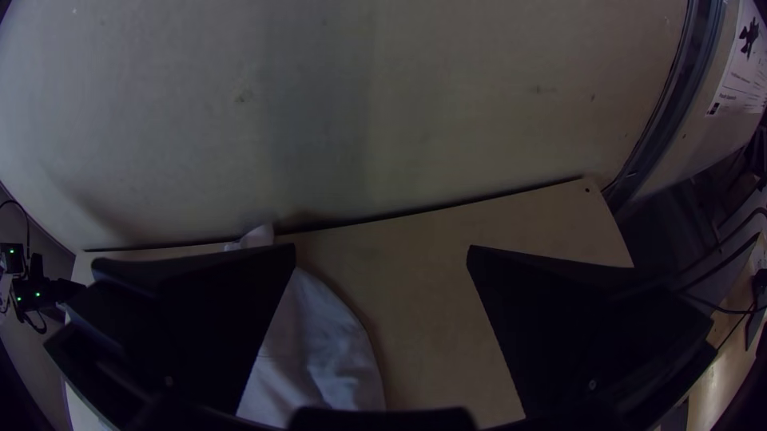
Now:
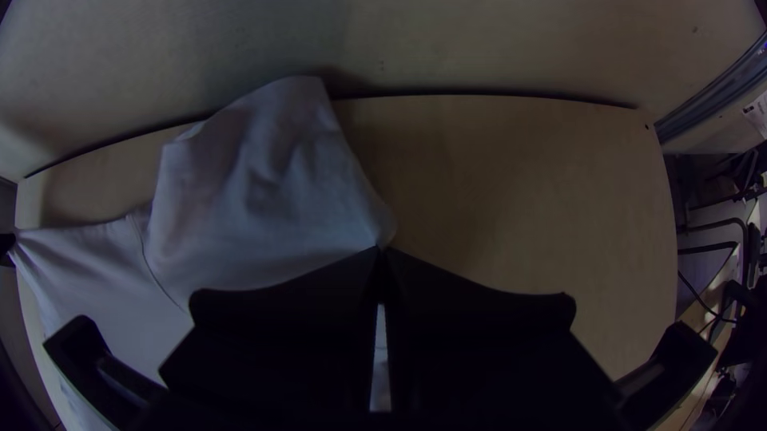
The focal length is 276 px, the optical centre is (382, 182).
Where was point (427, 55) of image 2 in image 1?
[397, 193]
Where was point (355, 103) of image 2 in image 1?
[360, 225]
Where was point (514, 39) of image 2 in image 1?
[445, 172]
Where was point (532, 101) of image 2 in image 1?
[474, 205]
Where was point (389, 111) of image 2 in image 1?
[379, 228]
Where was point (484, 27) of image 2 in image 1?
[423, 171]
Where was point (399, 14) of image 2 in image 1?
[373, 175]
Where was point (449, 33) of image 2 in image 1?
[404, 179]
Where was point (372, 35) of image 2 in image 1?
[362, 187]
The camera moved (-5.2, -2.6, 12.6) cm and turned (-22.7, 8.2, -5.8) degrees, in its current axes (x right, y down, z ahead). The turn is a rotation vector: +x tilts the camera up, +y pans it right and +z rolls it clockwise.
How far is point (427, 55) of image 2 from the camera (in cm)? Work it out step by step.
In image 1: (397, 193)
Lens distortion: too large to triangulate
Estimated depth ≈ 16.5 cm
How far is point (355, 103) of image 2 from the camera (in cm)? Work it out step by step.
In image 1: (360, 225)
Lens distortion: small
With the camera's turn undone = (360, 225) rotated by (22.7, -8.2, 5.8) degrees = (320, 109)
Parallax in x = 320 − 355 = -35 px
Pixels from centre = 320 − 382 = -62 px
Depth = (focal length × move right − pixels from centre × move ahead) ÷ parallax = (276 × (-5.2) − (-62) × 12.6) ÷ (-35) = (-1435.2 − (-781.2)) ÷ (-35) = -654 ÷ (-35) = 18.7 cm
